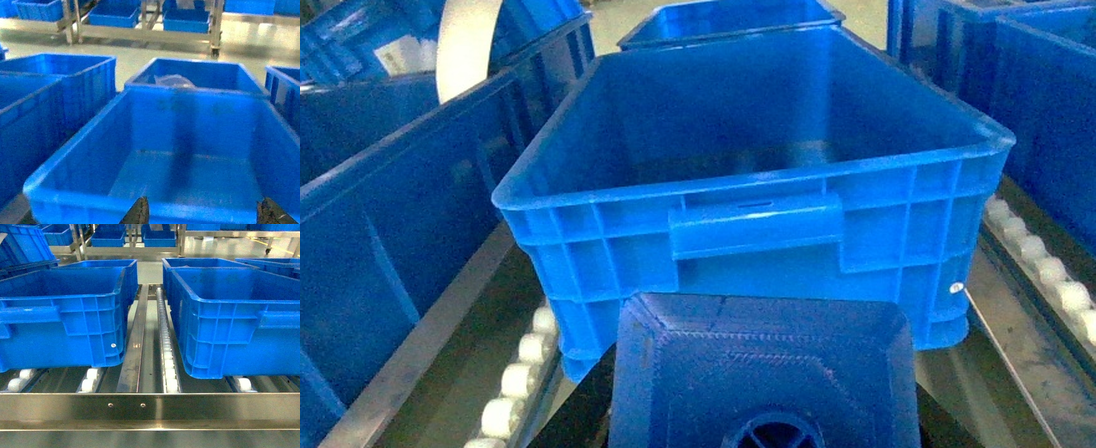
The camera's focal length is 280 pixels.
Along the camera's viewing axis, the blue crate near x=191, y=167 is 62.9 cm out.
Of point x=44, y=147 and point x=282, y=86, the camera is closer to point x=44, y=147.
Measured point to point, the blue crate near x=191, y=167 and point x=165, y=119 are 13.0 cm apart.
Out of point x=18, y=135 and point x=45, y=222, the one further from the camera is point x=18, y=135.
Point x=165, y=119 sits 65.1 cm from the camera.
